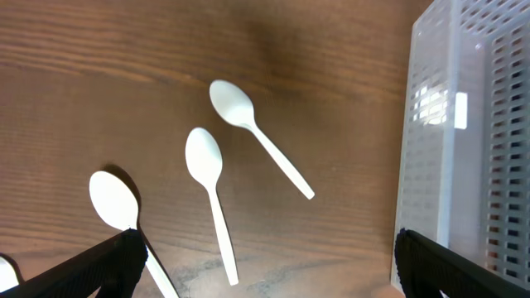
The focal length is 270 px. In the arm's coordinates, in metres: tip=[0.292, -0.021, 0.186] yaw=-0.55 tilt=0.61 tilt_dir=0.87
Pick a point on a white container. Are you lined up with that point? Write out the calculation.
White container: pixel (464, 194)
Going straight down, the gripper lands at: (245, 207)
Error right in the image ~ 0.255 m
Error up in the image ~ 0.018 m
Image right, in the arm's axes = (cos(yaw), sin(yaw)) = (cos(-0.55), sin(-0.55)) = (0.853, -0.523)
Image up, in the arm's axes = (-sin(yaw), cos(yaw)) = (0.523, 0.853)
Move = error right * image right + error up * image up = 0.255 * (0.853, -0.523) + 0.018 * (0.523, 0.853) = (0.227, -0.118) m
New position = tip + move = (0.292, -0.021) + (0.227, -0.118) = (0.519, -0.139) m
Length of the move = sqrt(0.227**2 + (-0.118)**2) = 0.256 m
Lined up (within 0.02 m)? 0.256 >= 0.02, so no
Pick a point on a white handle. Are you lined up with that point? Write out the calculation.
White handle: pixel (287, 168)
Going straight down, the gripper lands at: (245, 207)
Error right in the image ~ 0.046 m
Error up in the image ~ 0.043 m
Image right, in the arm's axes = (cos(yaw), sin(yaw)) = (cos(-0.55), sin(-0.55)) = (0.853, -0.523)
Image up, in the arm's axes = (-sin(yaw), cos(yaw)) = (0.523, 0.853)
Move = error right * image right + error up * image up = 0.046 * (0.853, -0.523) + 0.043 * (0.523, 0.853) = (0.062, 0.013) m
New position = tip + move = (0.292, -0.021) + (0.062, 0.013) = (0.354, -0.008) m
Length of the move = sqrt(0.062**2 + 0.013**2) = 0.063 m
Lined up (within 0.02 m)? 0.063 >= 0.02, so no
